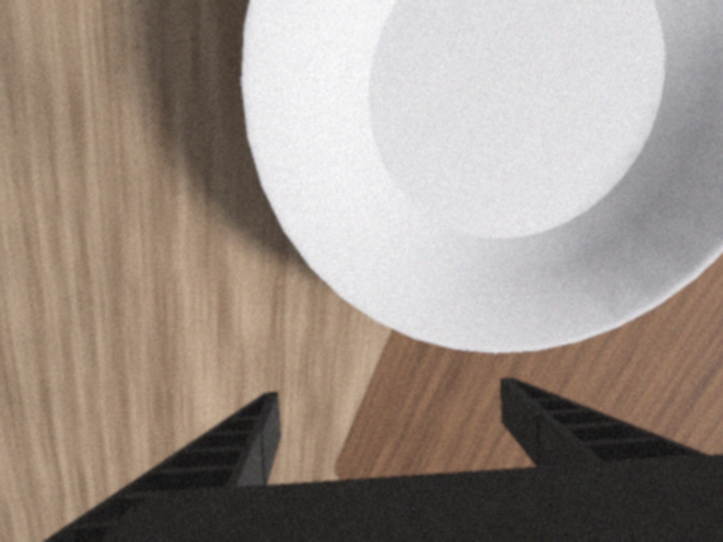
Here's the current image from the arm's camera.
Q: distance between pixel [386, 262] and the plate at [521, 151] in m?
0.069 m
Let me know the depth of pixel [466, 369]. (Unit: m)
0.242 m
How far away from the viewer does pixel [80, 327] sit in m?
0.225 m
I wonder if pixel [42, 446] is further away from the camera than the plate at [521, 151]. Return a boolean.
true
